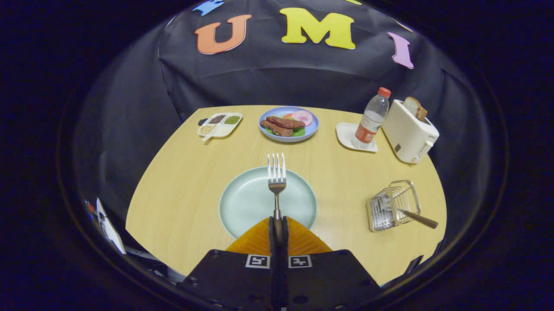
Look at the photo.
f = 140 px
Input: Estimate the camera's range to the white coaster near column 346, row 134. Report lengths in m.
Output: 0.445 m.
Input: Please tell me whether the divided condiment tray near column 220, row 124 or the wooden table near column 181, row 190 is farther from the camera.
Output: The divided condiment tray.
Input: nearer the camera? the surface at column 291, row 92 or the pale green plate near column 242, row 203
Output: The pale green plate near column 242, row 203.
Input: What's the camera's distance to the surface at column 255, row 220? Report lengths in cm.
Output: 26.0 cm.
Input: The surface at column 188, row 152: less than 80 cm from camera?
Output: Yes.
